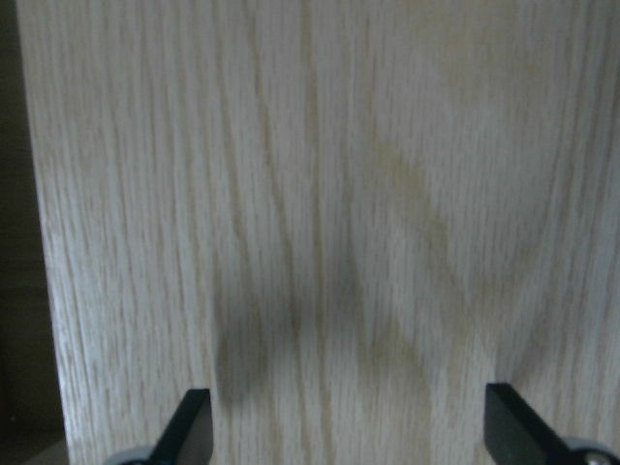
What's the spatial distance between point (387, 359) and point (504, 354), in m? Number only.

0.043

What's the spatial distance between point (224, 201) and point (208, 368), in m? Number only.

0.062

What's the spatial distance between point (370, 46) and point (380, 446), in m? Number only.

0.145

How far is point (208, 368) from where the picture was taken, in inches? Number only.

6.5

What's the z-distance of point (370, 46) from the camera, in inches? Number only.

5.8

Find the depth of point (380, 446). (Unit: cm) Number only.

17.3

